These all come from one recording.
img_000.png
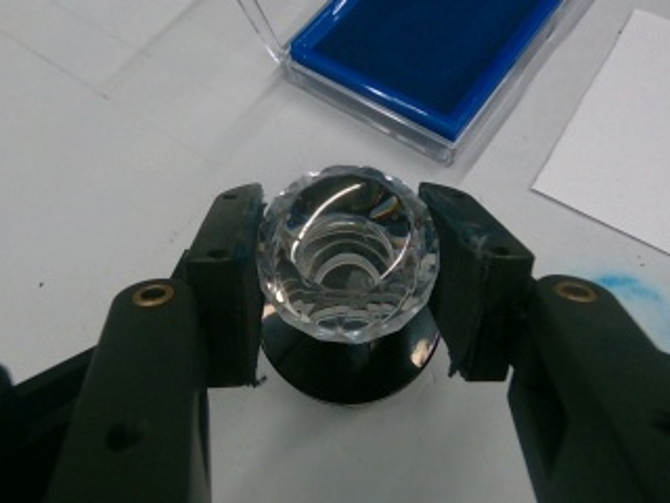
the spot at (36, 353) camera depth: 16.4 cm.
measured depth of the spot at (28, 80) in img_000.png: 22.1 cm.
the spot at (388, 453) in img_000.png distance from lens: 14.4 cm.
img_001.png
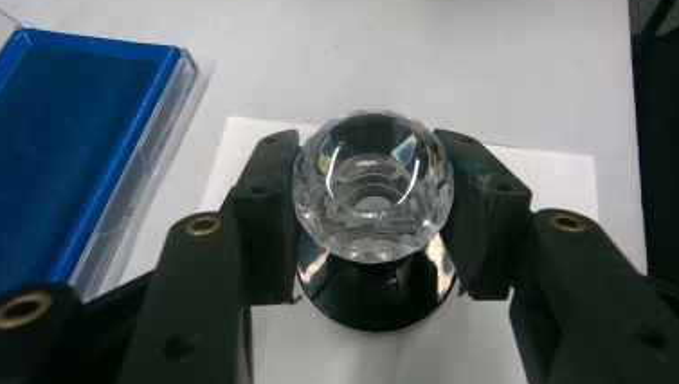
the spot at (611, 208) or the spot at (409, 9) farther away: The spot at (409, 9).
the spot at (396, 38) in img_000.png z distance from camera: 19.3 cm.
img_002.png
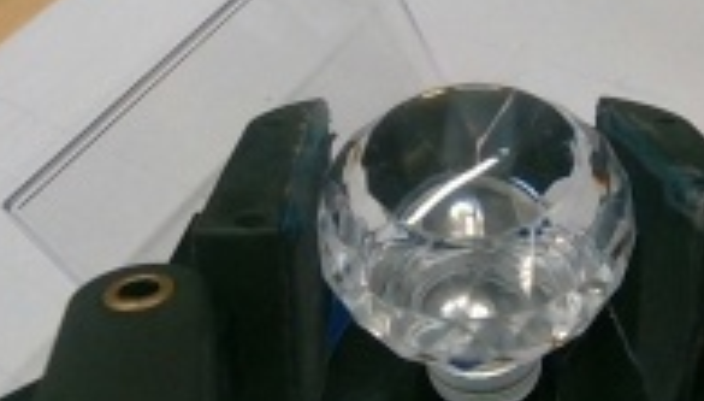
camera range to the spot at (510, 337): 8.6 cm.
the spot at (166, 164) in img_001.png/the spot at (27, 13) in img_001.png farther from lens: The spot at (27, 13) in img_001.png.
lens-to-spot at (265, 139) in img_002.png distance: 10.3 cm.
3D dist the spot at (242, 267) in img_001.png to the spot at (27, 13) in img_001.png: 23.6 cm.
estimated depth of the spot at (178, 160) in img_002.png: 21.8 cm.
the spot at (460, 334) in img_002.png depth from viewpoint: 8.6 cm.
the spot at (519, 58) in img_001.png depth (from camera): 16.7 cm.
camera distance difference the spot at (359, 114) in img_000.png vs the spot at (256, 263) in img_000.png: 9.9 cm.
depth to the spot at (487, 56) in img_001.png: 16.9 cm.
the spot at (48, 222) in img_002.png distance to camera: 19.5 cm.
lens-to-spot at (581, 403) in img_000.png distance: 6.1 cm.
